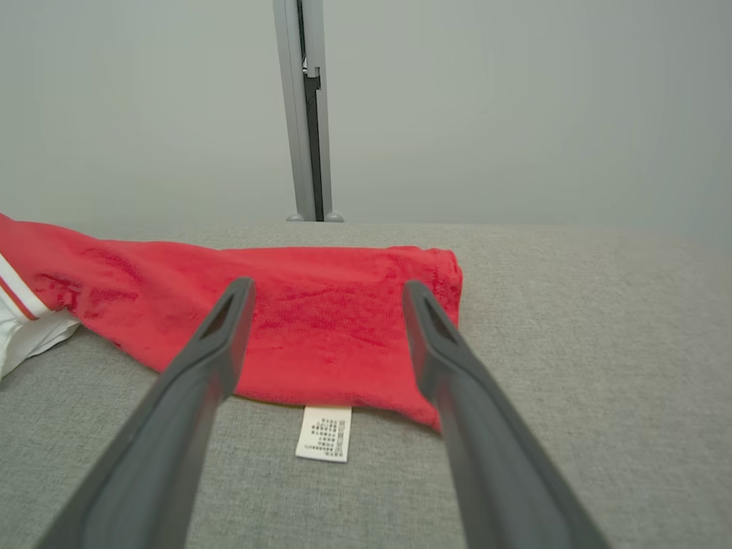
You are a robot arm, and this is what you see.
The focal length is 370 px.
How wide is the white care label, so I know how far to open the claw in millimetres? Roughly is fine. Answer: approx. 25 mm
